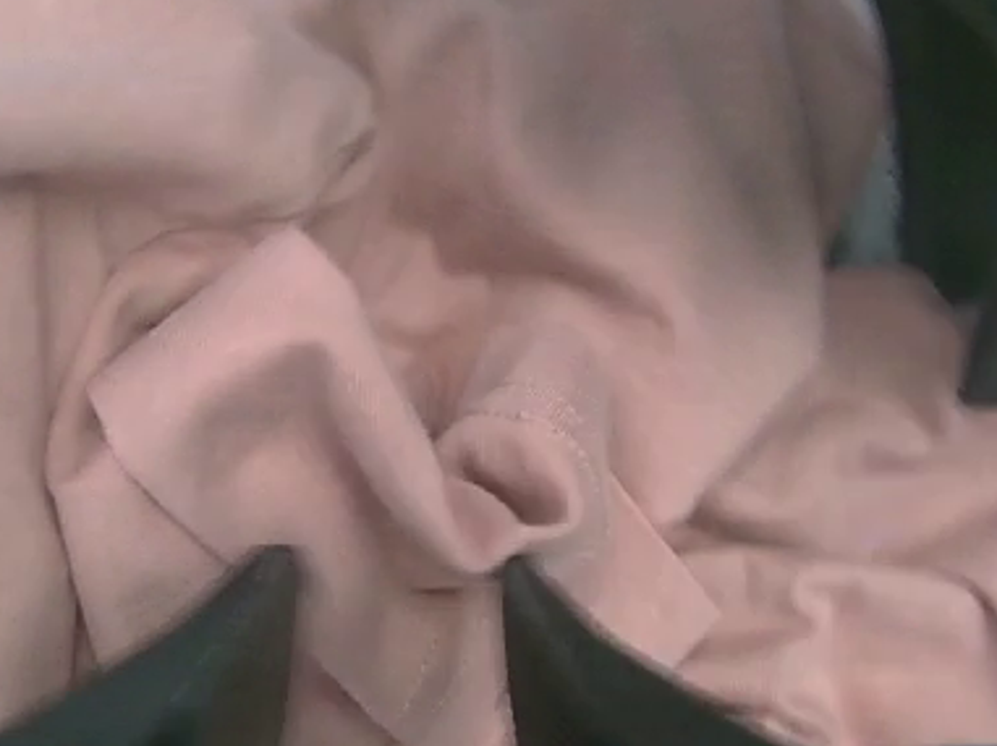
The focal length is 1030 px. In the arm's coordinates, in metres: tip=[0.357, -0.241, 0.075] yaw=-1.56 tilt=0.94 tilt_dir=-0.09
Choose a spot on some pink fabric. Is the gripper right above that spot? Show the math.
Pink fabric: at (365, 202)
Going straight down, the gripper lands at: (385, 570)
Error right in the picture ≈ 0.000 m
Error up in the picture ≈ 0.066 m
Picture right, in the arm's axes = (cos(yaw), sin(yaw)) = (cos(-1.56), sin(-1.56)) = (0.011, -1.000)
Picture up, in the arm's axes = (-sin(yaw), cos(yaw)) = (1.000, 0.011)
Move = error right × picture right + error up × picture up = 0.000 × (0.011, -1.000) + 0.066 × (1.000, 0.011) = (0.066, 0.001) m
Goal = tip + move = (0.357, -0.241) + (0.066, 0.001) = (0.423, -0.240) m
Distance to move = √(0.066² + 0.001²) = 0.066 m
Lined up (within 0.02 m)? 0.066 ≥ 0.02, so no
